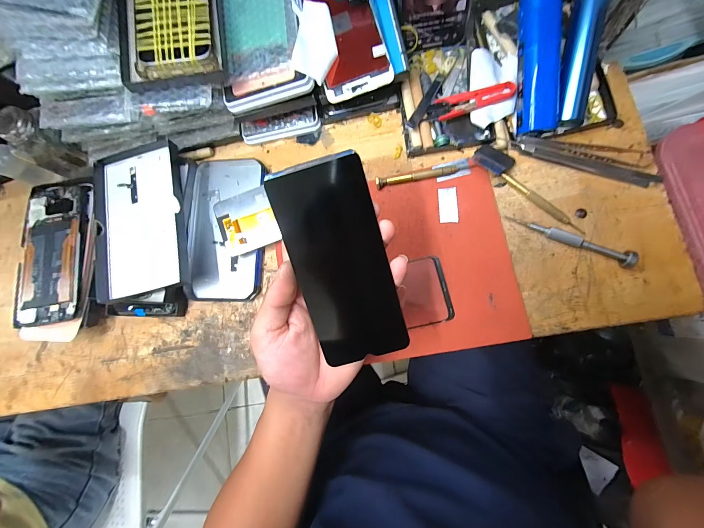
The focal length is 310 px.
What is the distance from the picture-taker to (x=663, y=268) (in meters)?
0.308

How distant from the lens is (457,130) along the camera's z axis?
0.357 metres

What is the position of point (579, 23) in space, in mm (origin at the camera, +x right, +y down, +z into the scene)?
(223, -235, 306)

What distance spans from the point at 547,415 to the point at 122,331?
1.804 ft

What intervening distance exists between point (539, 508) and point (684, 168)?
1.267 ft

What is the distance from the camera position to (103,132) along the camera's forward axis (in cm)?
35.4

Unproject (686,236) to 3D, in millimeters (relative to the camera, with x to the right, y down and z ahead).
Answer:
(370, -31, 346)

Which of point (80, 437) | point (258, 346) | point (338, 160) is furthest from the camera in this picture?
point (80, 437)

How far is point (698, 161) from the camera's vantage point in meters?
0.346

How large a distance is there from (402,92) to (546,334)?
0.310 metres

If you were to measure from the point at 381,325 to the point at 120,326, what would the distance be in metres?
0.343

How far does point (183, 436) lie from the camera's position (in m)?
1.054

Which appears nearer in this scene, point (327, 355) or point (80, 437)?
point (327, 355)

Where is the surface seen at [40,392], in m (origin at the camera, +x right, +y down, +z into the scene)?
(-0.387, 0.160, 0.390)

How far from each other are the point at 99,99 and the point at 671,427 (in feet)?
2.673

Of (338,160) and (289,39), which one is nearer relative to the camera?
(338,160)

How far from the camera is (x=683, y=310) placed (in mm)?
303

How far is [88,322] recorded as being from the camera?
369 millimetres

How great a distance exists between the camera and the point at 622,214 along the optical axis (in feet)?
1.065

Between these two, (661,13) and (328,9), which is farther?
(661,13)

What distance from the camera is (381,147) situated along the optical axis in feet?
1.238

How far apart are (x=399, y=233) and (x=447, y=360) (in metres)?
0.220

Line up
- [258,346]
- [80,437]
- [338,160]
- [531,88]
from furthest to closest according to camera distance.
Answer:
[80,437], [531,88], [258,346], [338,160]
